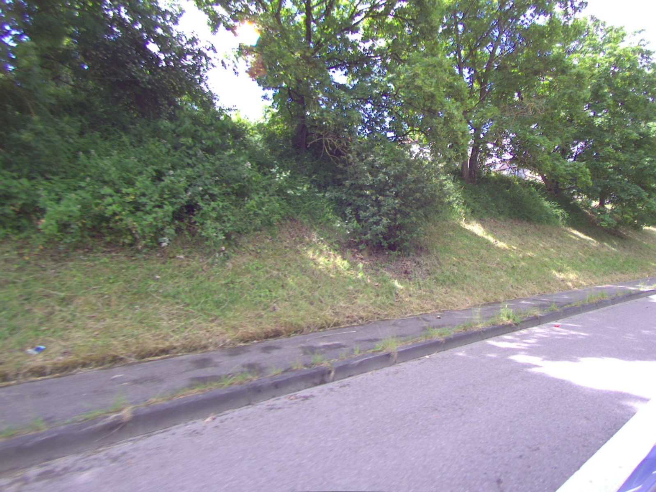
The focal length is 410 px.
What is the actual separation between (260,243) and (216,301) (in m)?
2.56

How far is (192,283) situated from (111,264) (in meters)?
1.25

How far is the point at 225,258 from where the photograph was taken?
7799 mm

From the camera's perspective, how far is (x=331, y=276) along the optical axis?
846cm

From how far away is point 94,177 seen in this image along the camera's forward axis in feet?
23.7

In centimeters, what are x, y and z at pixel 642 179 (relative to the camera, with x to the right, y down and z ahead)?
(1998, -406, 2510)

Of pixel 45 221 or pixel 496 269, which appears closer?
pixel 45 221

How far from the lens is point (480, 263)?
11879 millimetres

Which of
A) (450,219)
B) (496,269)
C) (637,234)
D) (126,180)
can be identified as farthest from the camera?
(637,234)

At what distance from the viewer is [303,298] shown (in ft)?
23.4

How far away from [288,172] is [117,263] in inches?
233

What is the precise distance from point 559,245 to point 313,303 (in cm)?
1382

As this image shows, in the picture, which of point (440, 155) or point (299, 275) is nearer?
point (299, 275)

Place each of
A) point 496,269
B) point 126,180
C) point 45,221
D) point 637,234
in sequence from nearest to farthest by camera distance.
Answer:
point 45,221 < point 126,180 < point 496,269 < point 637,234

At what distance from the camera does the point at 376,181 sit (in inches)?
415

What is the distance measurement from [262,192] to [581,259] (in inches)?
506

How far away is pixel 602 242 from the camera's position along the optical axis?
20.8m

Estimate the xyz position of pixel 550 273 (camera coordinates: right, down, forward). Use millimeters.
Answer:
(6977, 829, 12542)

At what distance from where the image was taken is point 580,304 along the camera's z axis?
342 inches

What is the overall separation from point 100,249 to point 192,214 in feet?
5.44

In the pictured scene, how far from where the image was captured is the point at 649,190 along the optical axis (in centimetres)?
2563

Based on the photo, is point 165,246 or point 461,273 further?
point 461,273

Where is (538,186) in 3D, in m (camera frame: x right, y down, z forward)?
(12.68, -3.46, 24.05)
